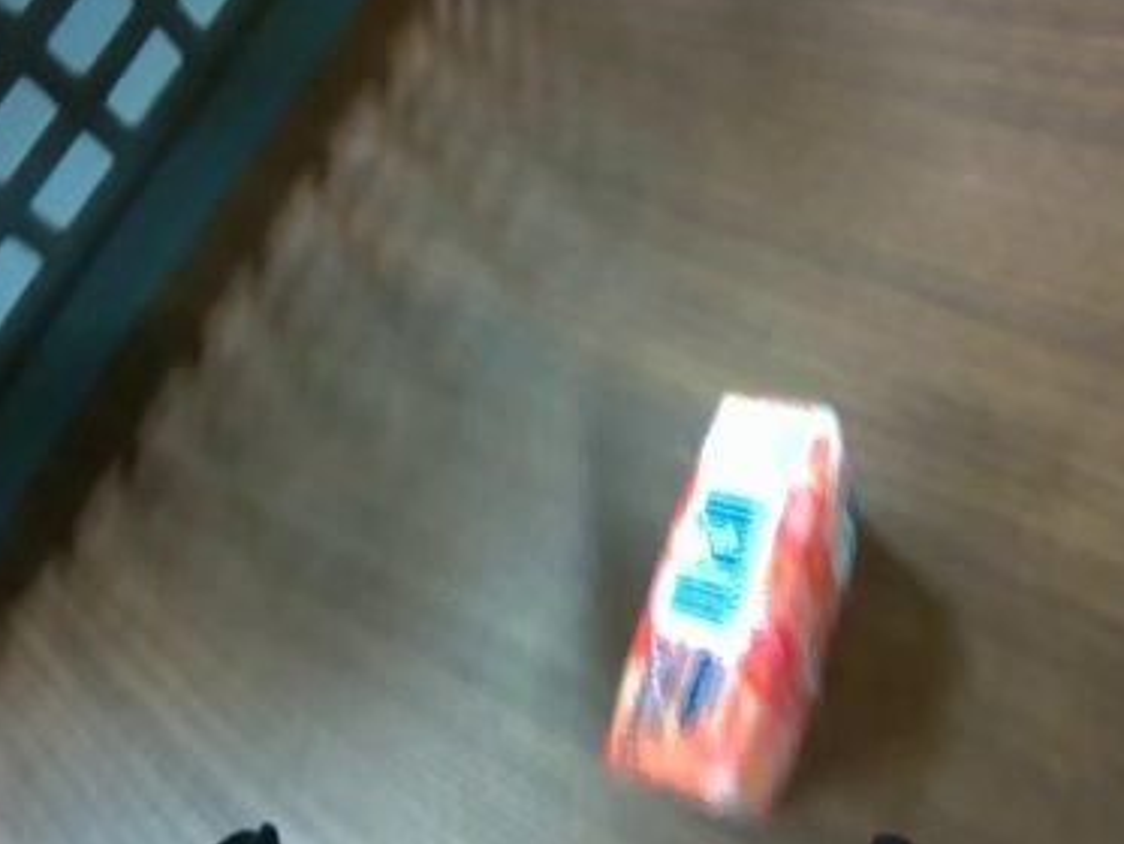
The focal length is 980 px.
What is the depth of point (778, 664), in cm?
16.9
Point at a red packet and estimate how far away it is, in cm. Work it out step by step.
Location: (754, 565)
Edge pixels: (683, 793), (812, 404)
Size in pixels = sqrt((812 - 683)^2 + (793 - 404)^2) = 410 px
Actual size: about 7.3 cm
Depth = focal length * actual size / size in pixels = 980 * 7.3 / 410 = 17.4 cm
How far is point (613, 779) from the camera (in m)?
0.23
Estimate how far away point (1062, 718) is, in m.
0.20
